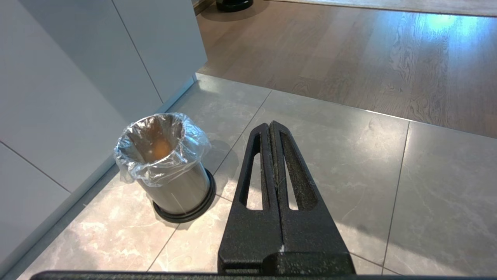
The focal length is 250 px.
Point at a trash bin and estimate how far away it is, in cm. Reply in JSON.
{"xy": [163, 146], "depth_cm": 77.5}
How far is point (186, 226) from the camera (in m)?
0.813
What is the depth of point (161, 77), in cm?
100.8
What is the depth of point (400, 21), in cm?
143.2
